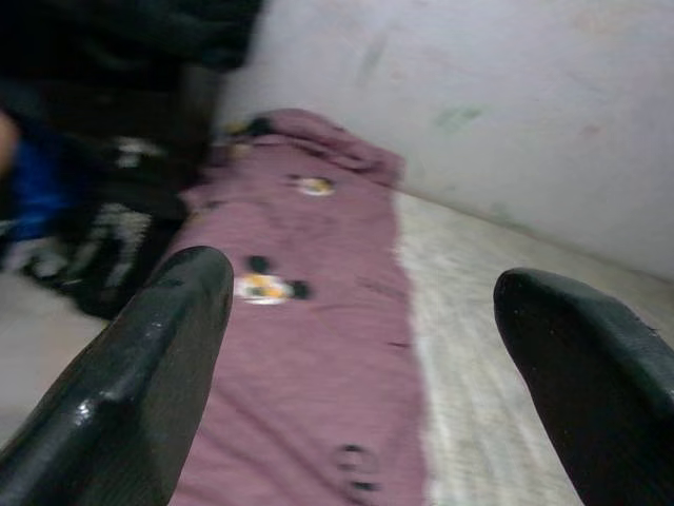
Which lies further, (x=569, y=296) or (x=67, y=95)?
(x=67, y=95)

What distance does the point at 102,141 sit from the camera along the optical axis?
999 millimetres

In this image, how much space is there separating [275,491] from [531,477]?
0.373 m

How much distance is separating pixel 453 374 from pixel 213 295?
2.309ft

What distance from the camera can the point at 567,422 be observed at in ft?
0.248

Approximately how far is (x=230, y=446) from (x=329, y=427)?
0.125m

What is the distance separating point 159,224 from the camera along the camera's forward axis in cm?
103.0

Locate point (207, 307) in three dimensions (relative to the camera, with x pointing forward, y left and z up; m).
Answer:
(0.081, 0.025, -0.011)

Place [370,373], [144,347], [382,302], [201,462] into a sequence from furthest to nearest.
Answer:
1. [382,302]
2. [370,373]
3. [201,462]
4. [144,347]

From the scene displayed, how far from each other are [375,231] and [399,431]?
548 mm

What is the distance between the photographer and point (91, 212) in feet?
3.320

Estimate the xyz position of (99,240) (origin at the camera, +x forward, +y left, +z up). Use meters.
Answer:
(1.014, 0.572, 0.025)

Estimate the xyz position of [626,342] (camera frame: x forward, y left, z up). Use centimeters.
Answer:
(6.7, -4.5, -1.4)

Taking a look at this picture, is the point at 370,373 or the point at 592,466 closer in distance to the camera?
the point at 592,466

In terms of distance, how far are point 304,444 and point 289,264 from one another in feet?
1.244

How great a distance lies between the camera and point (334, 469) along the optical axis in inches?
18.86

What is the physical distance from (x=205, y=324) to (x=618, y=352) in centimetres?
6.9

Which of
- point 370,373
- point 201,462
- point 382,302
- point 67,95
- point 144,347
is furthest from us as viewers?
point 67,95

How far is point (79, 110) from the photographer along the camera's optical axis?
95.8cm

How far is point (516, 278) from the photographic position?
9.6 cm

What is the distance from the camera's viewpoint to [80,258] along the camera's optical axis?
40.66 inches

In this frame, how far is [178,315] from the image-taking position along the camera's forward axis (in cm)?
6.8

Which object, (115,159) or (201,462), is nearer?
(201,462)
